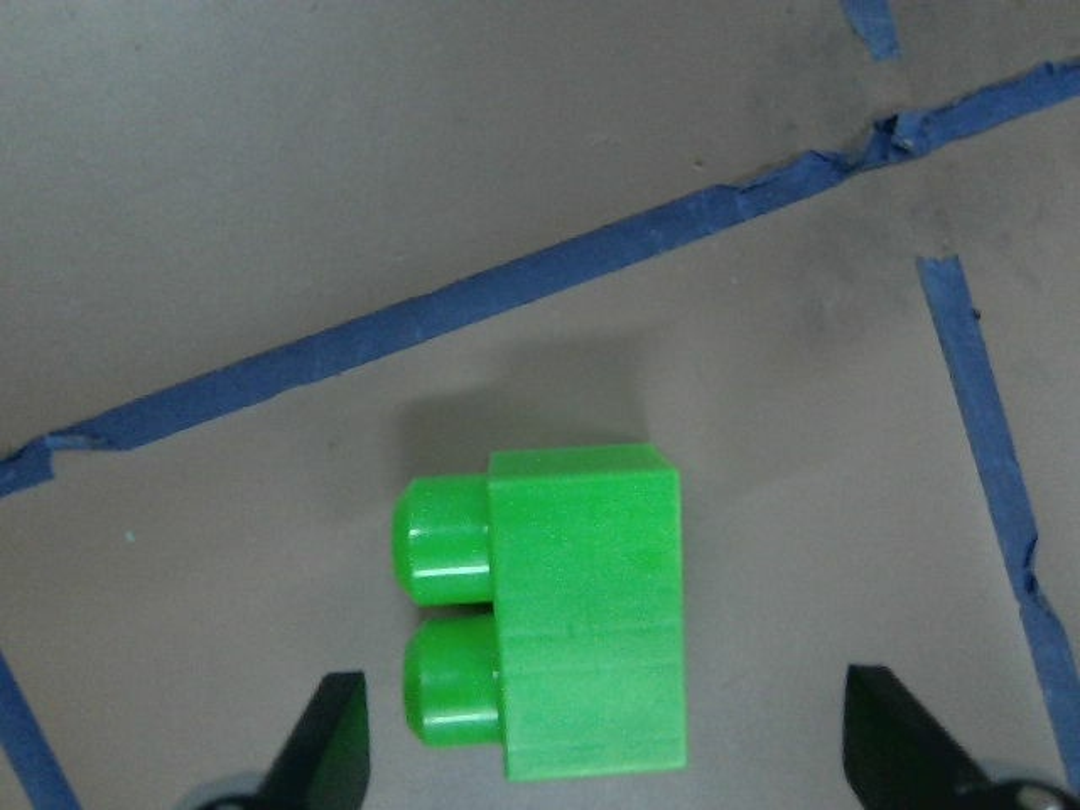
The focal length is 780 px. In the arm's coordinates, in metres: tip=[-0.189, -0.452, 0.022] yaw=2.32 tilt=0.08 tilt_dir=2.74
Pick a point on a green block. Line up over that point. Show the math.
Green block: pixel (567, 675)
Where the gripper would land: (601, 687)
Offset right in the picture ≈ -0.007 m
Offset up in the picture ≈ 0.004 m
Picture right, in the arm's axes = (cos(yaw), sin(yaw)) = (cos(2.32), sin(2.32)) = (-0.681, 0.732)
Picture up, in the arm's axes = (-sin(yaw), cos(yaw)) = (-0.732, -0.681)
Move = offset right × picture right + offset up × picture up = -0.007 × (-0.681, 0.732) + 0.004 × (-0.732, -0.681) = (0.002, -0.008) m
Goal = tip + move = (-0.189, -0.452) + (0.002, -0.008) = (-0.187, -0.460) m
Distance to move = √(0.002² + (-0.008)²) = 0.008 m
Already lined up (within 0.02 m)? 0.008 < 0.02, so yes
